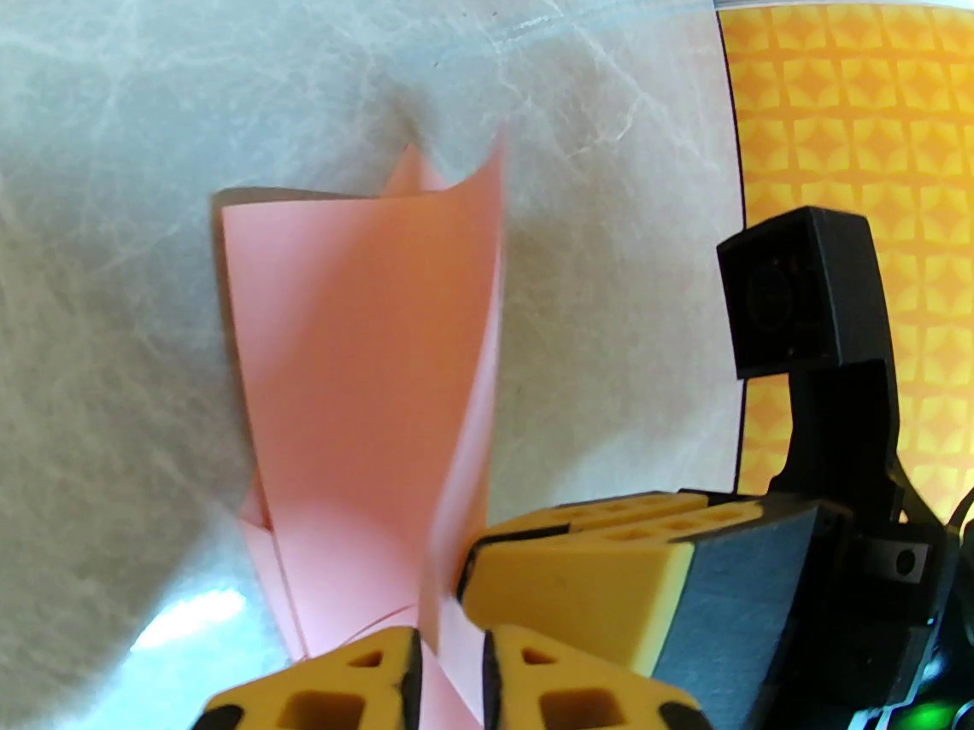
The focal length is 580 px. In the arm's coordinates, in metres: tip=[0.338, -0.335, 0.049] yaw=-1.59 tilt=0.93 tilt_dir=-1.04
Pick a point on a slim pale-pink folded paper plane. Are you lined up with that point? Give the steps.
Slim pale-pink folded paper plane: at (356, 374)
Spot straight below the gripper: (278, 563)
Gap right in the image ~ 0.022 m
Gap up in the image ~ 0.039 m
Image right, in the arm's axes = (cos(yaw), sin(yaw)) = (cos(-1.59), sin(-1.59)) = (-0.019, -1.000)
Image up, in the arm's axes = (-sin(yaw), cos(yaw)) = (1.000, -0.019)
Move = gap right * image right + gap up * image up = 0.022 * (-0.019, -1.000) + 0.039 * (1.000, -0.019) = (0.039, -0.023) m
New position = tip + move = (0.338, -0.335) + (0.039, -0.023) = (0.377, -0.358) m
Length of the move = sqrt(0.039**2 + (-0.023)**2) = 0.045 m
Lined up (within 0.02 m)? 0.045 >= 0.02, so no
